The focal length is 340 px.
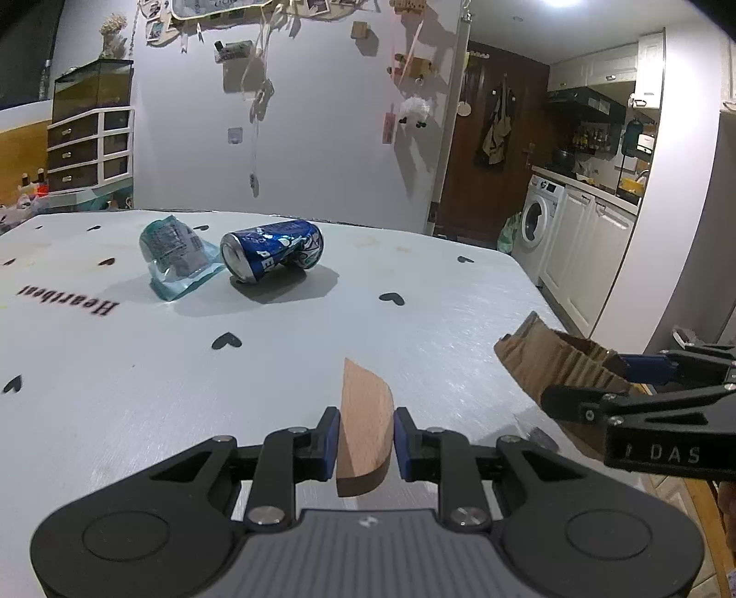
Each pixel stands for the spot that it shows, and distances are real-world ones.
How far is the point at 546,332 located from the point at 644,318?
1.49m

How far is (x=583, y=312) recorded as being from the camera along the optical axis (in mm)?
1758

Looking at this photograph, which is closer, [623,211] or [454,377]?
[454,377]

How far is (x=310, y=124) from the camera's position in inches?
35.95

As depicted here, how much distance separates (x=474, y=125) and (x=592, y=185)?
118.2cm

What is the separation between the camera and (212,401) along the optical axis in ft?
0.70

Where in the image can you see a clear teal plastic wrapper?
[177, 258]

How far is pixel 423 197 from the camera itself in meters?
1.02

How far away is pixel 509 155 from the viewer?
262.7cm

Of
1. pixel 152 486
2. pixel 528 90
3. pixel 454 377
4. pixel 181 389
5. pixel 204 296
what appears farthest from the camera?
pixel 528 90

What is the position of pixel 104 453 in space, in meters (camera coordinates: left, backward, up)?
(0.164, -0.158, -0.074)

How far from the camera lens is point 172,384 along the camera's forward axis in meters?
0.22

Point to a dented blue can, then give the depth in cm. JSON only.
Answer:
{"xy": [272, 253], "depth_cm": 32.1}

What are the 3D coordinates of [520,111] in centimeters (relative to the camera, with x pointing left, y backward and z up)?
(-138.7, -239.1, 202.9)

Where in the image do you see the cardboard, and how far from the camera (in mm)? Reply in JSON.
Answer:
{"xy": [552, 364], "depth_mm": 176}

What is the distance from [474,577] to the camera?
43 millimetres

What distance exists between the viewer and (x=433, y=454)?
3.91 inches

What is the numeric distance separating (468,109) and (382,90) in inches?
87.03

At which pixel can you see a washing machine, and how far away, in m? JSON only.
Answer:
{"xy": [538, 221], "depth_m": 2.329}

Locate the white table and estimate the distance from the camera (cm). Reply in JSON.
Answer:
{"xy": [138, 391], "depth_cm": 20.6}

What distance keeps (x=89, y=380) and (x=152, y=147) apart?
3.960ft

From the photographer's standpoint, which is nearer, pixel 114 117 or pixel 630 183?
pixel 114 117
